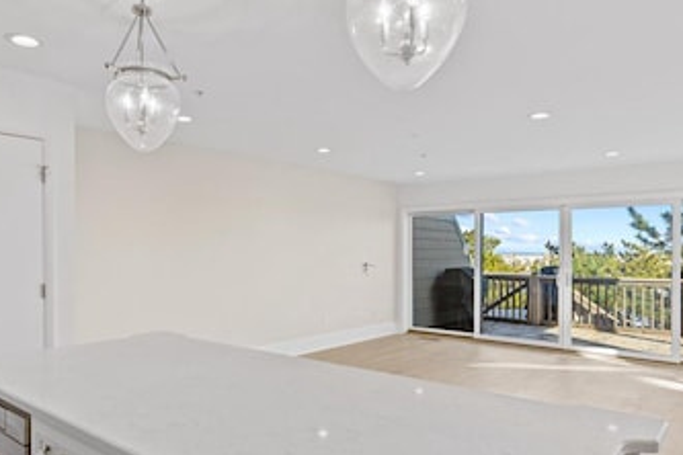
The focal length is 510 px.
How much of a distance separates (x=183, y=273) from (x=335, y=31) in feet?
10.5

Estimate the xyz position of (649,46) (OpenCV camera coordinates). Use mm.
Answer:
(1560, -905, 2720)

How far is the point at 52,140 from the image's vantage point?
3.26 m

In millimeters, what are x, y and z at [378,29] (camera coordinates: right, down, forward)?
(89, -488, 1328)

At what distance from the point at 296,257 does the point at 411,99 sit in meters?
3.04

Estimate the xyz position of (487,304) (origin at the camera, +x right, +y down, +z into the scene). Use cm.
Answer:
(214, 117, 746)

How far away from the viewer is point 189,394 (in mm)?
1464

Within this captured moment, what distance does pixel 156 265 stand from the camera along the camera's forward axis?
4757 mm

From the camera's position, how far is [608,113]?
12.9 feet

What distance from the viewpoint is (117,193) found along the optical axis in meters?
4.45

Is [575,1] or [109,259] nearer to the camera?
[575,1]

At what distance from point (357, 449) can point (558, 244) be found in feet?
20.7

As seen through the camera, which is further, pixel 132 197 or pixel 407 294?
pixel 407 294

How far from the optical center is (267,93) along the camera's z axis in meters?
3.47

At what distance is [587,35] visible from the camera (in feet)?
8.50

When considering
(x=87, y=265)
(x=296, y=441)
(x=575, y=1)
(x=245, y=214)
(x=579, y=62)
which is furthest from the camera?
(x=245, y=214)

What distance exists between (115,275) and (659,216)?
5994 mm

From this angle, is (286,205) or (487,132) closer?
(487,132)

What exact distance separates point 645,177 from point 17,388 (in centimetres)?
654

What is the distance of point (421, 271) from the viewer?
8.05m

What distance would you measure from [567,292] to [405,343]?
223cm

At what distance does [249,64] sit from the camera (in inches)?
117

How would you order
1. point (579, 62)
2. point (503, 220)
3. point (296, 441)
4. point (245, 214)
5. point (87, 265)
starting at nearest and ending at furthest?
1. point (296, 441)
2. point (579, 62)
3. point (87, 265)
4. point (245, 214)
5. point (503, 220)
